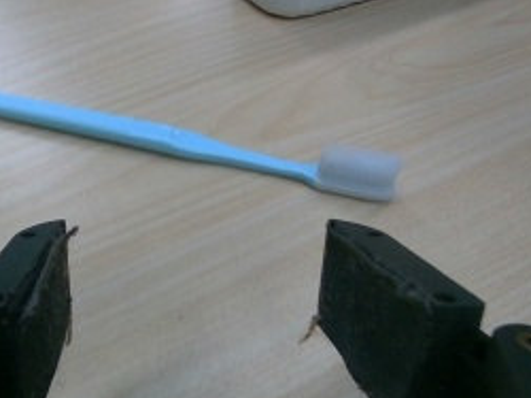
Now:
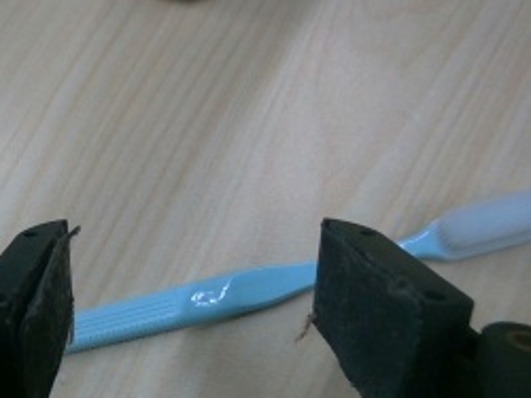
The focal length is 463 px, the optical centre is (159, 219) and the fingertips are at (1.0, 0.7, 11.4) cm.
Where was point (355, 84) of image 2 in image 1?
[333, 92]
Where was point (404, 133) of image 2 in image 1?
[343, 125]
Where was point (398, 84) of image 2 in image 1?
[358, 103]
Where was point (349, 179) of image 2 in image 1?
[291, 129]
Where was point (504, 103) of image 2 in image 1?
[415, 140]
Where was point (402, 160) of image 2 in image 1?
[331, 136]
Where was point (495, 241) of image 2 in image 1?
[353, 182]
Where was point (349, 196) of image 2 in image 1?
[284, 136]
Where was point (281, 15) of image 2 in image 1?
[317, 45]
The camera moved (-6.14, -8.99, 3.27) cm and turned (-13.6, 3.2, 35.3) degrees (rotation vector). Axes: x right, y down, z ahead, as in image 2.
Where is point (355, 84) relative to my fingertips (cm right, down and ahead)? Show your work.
In image 1: (333, 92)
Lens distortion: small
With the camera's turn undone = (333, 92) rotated by (13.6, -3.2, -35.3) degrees = (174, -109)
Disparity in y = -109 - 84 = -193 px
Pixels from centre = -109 - 219 = -328 px
Depth = (focal length · move down - pixels from centre · move ahead) / disparity = (463 · (-8.99) - (-328) · 3.27) / (-193) = (-4162.37 - (-1072.56)) / (-193) = -3089.81 / (-193) = 16.0 cm
Right of the camera = (x - centre x) · depth / focal length = (355 - 159) · 16.0 / 463 = 6.8 cm
Down from the camera = (y - centre y) · depth / focal length = (84 - 219) · 16.0 / 463 = -4.7 cm
From the fingertips = (right, down, depth) - fingertips = (6.8, -4.7, 16.0) - (1.0, 0.7, 11.4) = (5.8, -5.4, 4.6) cm
Is that point where the fingertips would close? no
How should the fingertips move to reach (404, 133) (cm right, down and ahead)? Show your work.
In image 1: (343, 125)
Lens distortion: small
With the camera's turn undone = (343, 125) rotated by (13.6, -3.2, -35.3) degrees = (203, -81)
Disparity in y = -81 - 133 = -214 px
Pixels from centre = -81 - 219 = -300 px
Depth = (focal length · move down - pixels from centre · move ahead) / disparity = (463 · (-8.99) - (-300) · 3.27) / (-214) = (-4162.37 - (-981)) / (-214) = -3181.37 / (-214) = 14.9 cm
Right of the camera = (x - centre x) · depth / focal length = (404 - 159) · 14.9 / 463 = 7.9 cm
Down from the camera = (y - centre y) · depth / focal length = (133 - 219) · 14.9 / 463 = -2.8 cm
From the fingertips = (right, down, depth) - fingertips = (7.9, -2.8, 14.9) - (1.0, 0.7, 11.4) = (6.9, -3.5, 3.5) cm
Is that point where the fingertips would close? no
